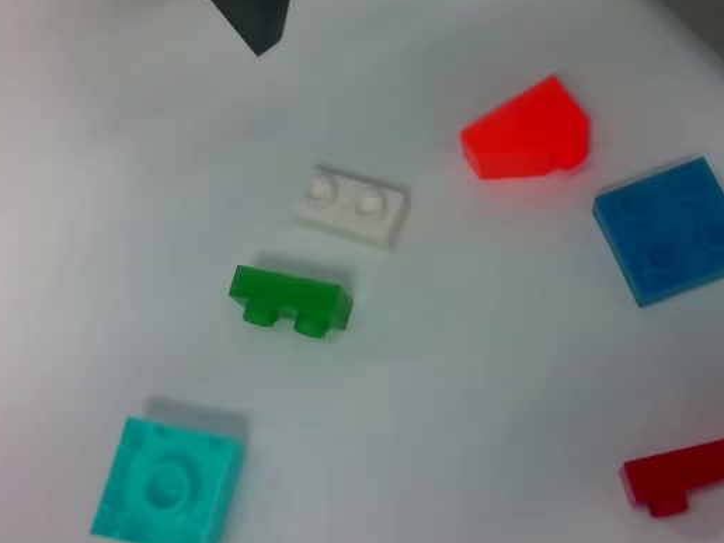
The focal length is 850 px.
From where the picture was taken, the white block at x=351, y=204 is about 246 mm away.
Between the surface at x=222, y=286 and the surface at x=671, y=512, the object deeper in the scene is the surface at x=222, y=286.
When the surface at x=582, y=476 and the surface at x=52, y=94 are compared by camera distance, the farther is the surface at x=52, y=94.
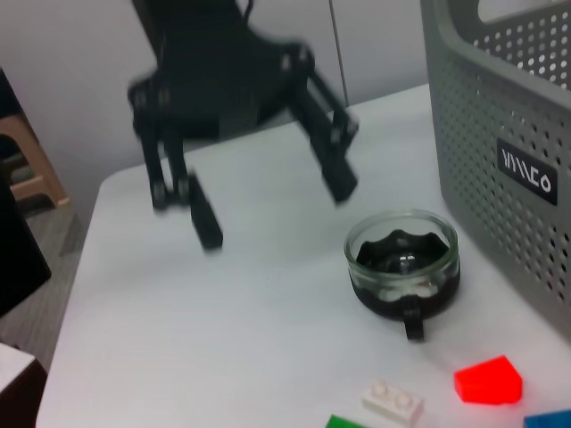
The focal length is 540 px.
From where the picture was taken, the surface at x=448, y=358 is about 334 mm away.
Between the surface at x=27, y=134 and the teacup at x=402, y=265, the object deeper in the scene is the surface at x=27, y=134.
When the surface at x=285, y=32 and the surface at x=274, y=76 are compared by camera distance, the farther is the surface at x=285, y=32.
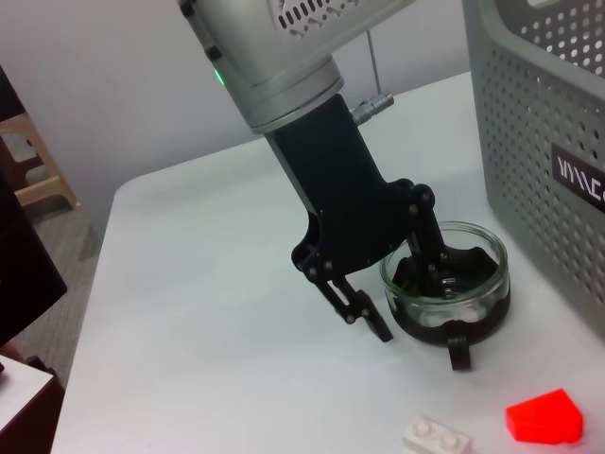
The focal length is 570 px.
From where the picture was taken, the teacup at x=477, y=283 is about 352 mm away.
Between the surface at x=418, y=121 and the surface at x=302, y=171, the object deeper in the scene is the surface at x=418, y=121.
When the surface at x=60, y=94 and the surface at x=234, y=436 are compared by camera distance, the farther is the surface at x=60, y=94.
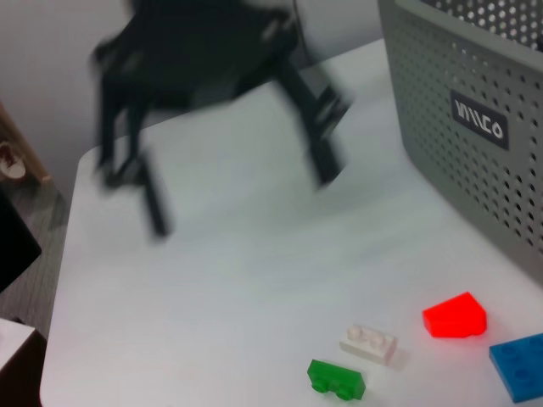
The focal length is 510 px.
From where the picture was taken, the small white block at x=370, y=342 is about 315 mm away.
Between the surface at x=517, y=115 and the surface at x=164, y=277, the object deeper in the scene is the surface at x=164, y=277.
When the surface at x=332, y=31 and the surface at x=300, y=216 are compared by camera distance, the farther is the surface at x=332, y=31.
